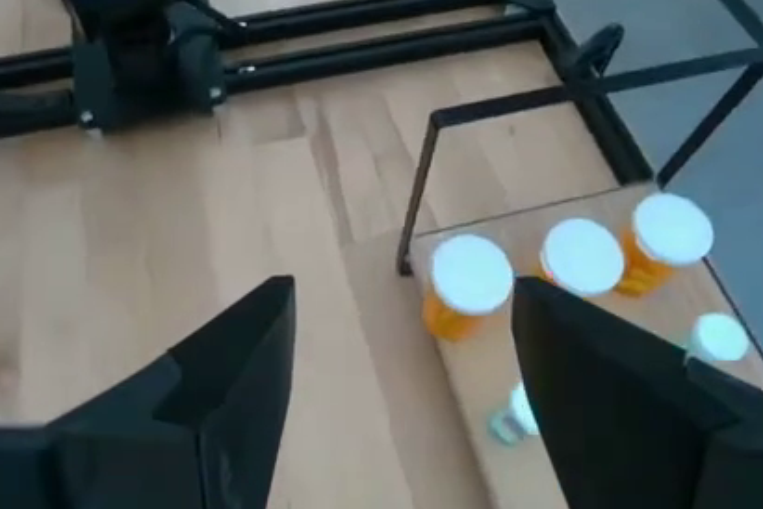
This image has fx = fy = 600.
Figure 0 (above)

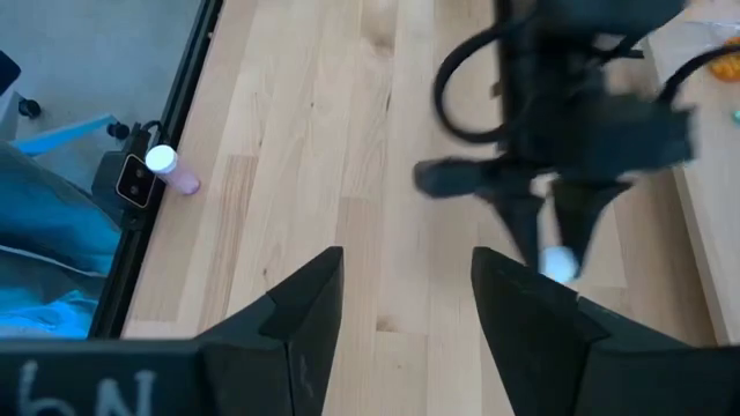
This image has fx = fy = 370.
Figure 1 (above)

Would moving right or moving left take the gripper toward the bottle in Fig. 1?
Left
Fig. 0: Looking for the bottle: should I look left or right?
Right
